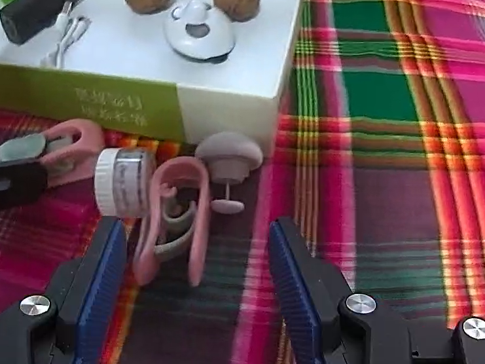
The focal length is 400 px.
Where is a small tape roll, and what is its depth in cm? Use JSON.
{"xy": [121, 170], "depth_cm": 14.2}
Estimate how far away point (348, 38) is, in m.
0.221
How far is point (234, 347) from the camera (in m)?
0.117
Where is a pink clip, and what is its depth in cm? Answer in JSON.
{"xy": [77, 158], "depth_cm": 16.3}
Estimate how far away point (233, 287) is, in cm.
13.2
